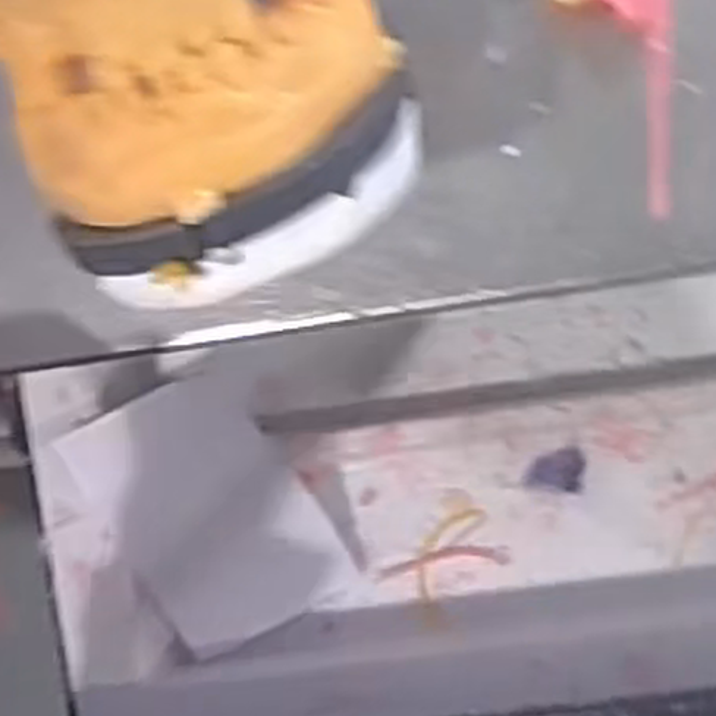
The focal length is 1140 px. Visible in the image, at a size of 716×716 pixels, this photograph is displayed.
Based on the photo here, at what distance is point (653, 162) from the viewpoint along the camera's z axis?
10.69 inches

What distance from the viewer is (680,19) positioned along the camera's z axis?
10.62 inches

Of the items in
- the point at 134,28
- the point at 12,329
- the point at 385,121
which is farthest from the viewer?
the point at 12,329

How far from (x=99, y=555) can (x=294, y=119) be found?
28.6cm

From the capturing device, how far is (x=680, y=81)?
10.63 inches

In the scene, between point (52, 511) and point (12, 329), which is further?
point (52, 511)

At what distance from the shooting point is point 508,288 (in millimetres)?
280

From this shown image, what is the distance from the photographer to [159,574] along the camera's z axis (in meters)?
0.457

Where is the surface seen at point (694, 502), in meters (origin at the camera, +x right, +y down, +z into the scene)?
(0.132, 0.056, 0.430)

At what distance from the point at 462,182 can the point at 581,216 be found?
1.19 inches

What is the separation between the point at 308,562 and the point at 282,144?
277 millimetres

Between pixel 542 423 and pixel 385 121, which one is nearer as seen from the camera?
pixel 385 121

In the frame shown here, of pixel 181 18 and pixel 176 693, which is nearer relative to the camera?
pixel 181 18

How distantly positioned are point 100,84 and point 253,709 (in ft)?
0.975

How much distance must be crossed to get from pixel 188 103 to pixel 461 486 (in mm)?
284

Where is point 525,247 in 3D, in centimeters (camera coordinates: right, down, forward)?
(4.2, -2.7, 28.0)

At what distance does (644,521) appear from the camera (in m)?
0.437

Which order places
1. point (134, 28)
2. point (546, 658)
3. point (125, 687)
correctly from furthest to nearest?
point (125, 687) > point (546, 658) > point (134, 28)

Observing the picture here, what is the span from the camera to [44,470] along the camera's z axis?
0.458 meters

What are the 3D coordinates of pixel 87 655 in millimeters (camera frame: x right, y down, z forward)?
(-103, 116, 454)

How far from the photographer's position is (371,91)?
22.3 centimetres

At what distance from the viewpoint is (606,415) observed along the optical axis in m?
0.419

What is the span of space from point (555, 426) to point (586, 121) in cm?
17.1
